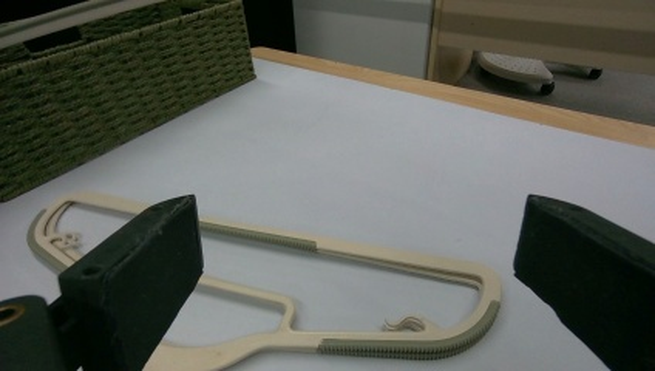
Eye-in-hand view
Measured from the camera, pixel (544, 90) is 1592 mm away.
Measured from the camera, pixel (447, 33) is 1374 mm away.
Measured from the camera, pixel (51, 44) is 558 mm away.
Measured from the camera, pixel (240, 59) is 517 mm away.
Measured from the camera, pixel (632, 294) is 63 mm away.
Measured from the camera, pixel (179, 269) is 80 mm away.
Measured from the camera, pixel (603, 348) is 70 mm away.
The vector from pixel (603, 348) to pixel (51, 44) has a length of 763 mm.
